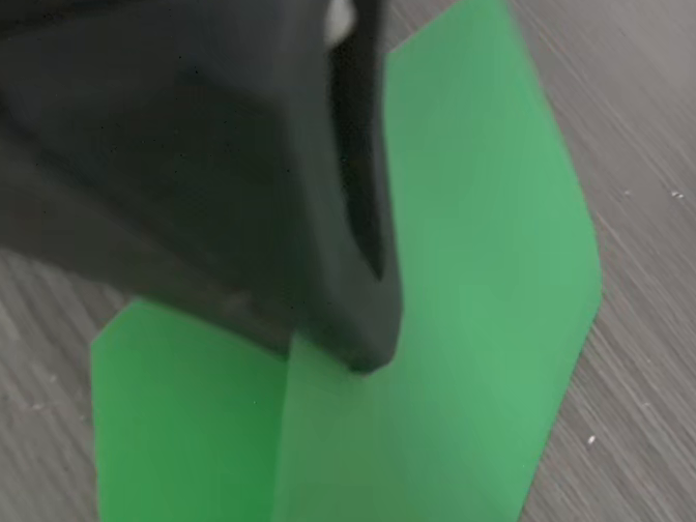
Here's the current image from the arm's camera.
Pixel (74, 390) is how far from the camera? About 14.5 centimeters
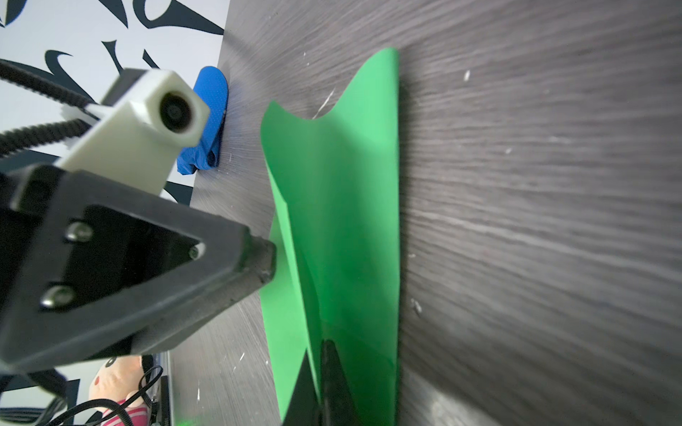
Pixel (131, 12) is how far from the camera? About 41.8 centimeters
